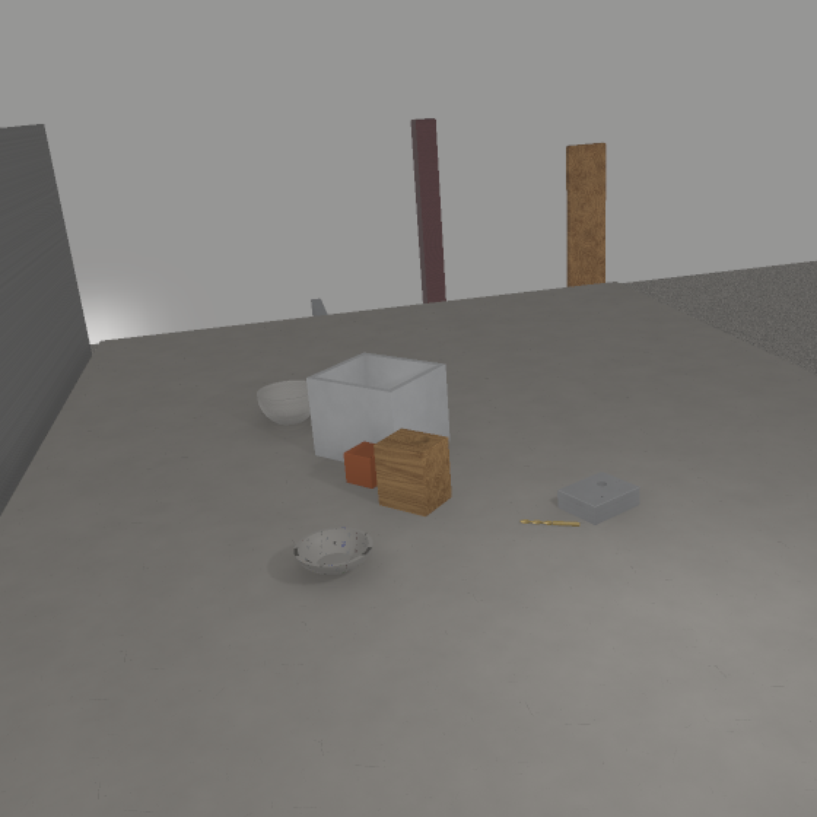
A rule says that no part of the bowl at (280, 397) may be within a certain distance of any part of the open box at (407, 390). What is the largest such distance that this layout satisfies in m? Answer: 0.080
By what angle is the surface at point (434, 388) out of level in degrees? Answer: 90
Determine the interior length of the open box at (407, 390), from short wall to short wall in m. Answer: 0.122
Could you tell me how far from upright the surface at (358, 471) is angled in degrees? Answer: 0
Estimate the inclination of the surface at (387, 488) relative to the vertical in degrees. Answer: 0
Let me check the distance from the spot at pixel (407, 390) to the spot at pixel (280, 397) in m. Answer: 0.318
